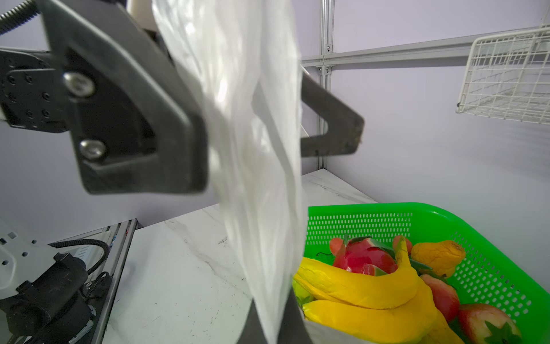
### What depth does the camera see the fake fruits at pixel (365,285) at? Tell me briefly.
Looking through the camera, the fake fruits at pixel (365,285) is about 25.3 cm away.

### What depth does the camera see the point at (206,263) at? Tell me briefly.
Looking through the camera, the point at (206,263) is about 45.8 cm away.

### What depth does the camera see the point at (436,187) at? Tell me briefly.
Looking through the camera, the point at (436,187) is about 45.4 cm away.

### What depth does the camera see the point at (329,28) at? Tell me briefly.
Looking through the camera, the point at (329,28) is about 63.5 cm away.

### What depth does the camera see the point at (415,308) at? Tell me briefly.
Looking through the camera, the point at (415,308) is about 24.6 cm away.

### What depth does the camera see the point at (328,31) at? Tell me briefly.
Looking through the camera, the point at (328,31) is about 63.9 cm away.

